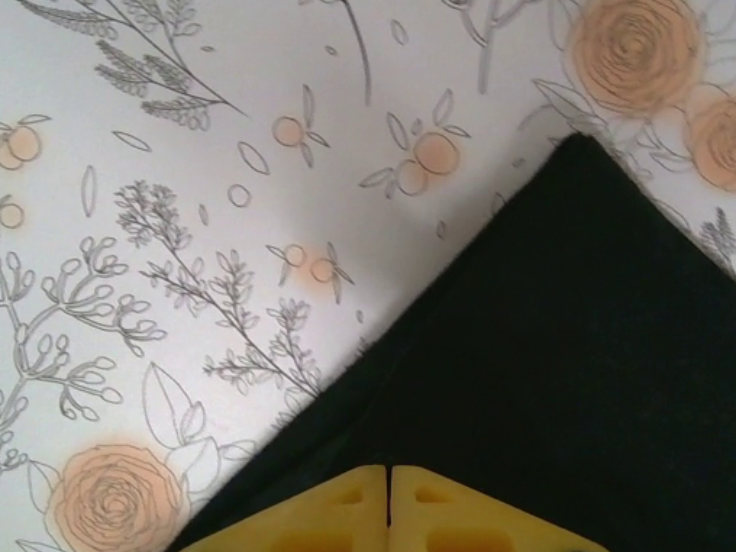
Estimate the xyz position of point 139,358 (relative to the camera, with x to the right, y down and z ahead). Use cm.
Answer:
(-6.6, 2.4, 16.3)

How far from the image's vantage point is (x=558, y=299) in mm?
163

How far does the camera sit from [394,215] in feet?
0.532

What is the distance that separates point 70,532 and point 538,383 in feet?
0.475

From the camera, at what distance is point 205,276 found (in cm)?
16.2

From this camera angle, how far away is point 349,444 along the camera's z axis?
0.162 meters

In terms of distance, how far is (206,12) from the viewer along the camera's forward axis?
0.516ft

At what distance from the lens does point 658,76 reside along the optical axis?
0.162 metres

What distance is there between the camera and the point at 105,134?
159 millimetres

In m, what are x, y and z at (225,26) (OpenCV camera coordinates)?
(-0.040, -0.069, 0.158)

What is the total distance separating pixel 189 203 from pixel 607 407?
5.31 inches

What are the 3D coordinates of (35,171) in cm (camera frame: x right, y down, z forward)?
(-9.3, -2.9, 15.9)

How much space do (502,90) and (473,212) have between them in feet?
0.116

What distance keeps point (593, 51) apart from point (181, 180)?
4.83 inches

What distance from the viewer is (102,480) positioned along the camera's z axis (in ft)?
0.540

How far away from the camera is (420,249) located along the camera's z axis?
0.534ft

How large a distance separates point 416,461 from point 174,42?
13.7 centimetres

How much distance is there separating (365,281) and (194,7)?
0.294 feet
